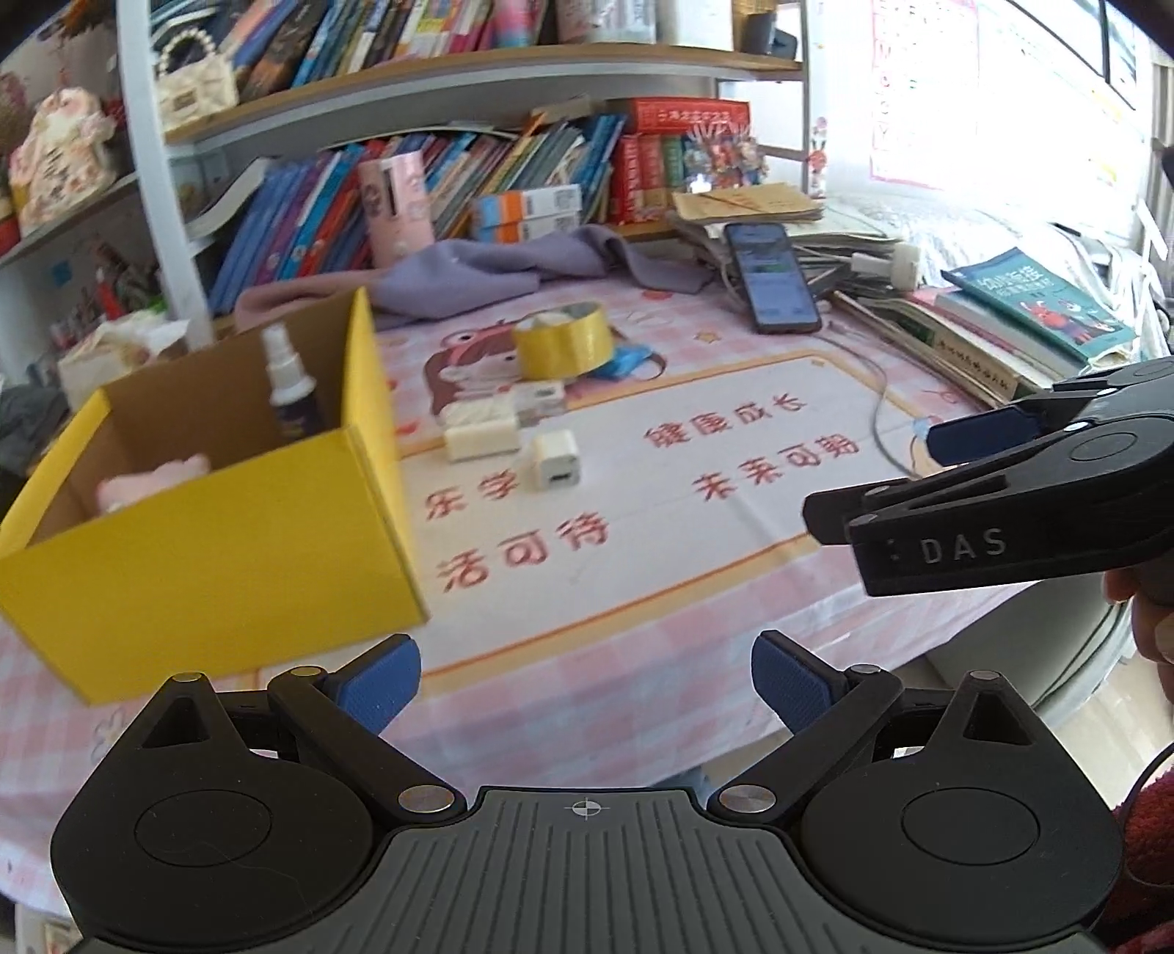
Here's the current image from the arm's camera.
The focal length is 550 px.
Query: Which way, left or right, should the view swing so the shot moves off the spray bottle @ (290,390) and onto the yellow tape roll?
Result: right
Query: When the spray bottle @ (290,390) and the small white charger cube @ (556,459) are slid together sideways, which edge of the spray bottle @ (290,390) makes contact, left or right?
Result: right
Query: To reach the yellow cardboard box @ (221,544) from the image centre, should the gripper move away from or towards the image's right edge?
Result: away from
